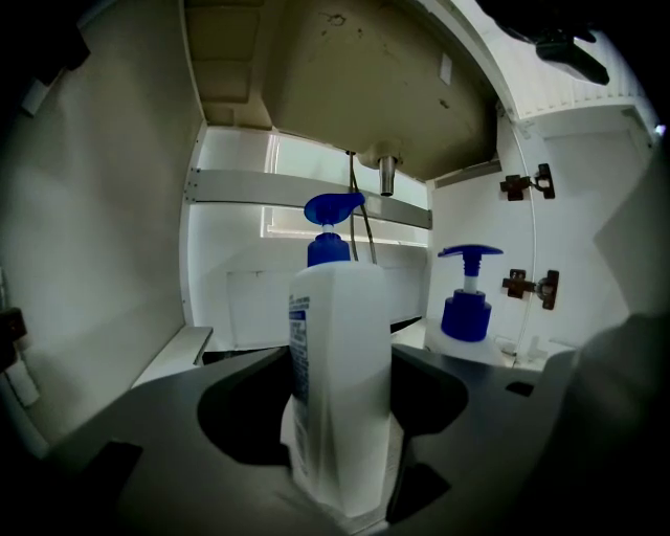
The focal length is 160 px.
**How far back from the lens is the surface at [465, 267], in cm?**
7.8 cm

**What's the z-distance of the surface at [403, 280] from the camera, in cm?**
62.7 cm

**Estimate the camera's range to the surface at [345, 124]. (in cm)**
24.5 cm

